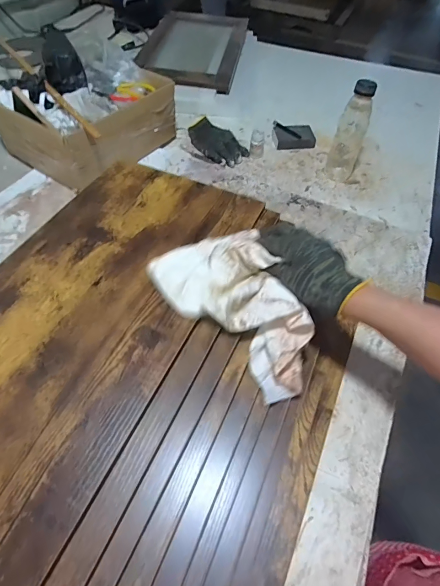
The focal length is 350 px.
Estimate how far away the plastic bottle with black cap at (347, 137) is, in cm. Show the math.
Endpoints: (368, 79), (335, 181)
Actual size ~ 23.3 cm
Size in pixels = sqrt((368 - 335)**2 + (181 - 79)**2) = 107 px
Distance = focal length * actual size / size in pixels = 350 * 23.3 / 107 = 76.2 cm
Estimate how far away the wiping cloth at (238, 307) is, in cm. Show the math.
Endpoints: (161, 254), (298, 395)
Actual size ~ 25.1 cm
Size in pixels = sqrt((298 - 161)**2 + (395 - 254)**2) = 197 px
Distance = focal length * actual size / size in pixels = 350 * 25.1 / 197 = 44.6 cm
